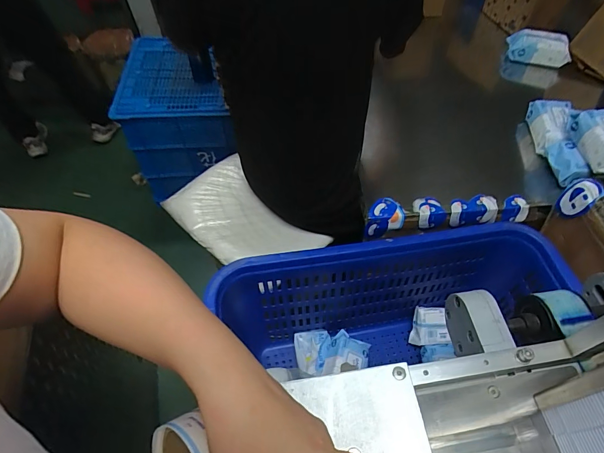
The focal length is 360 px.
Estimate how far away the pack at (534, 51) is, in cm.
109.8
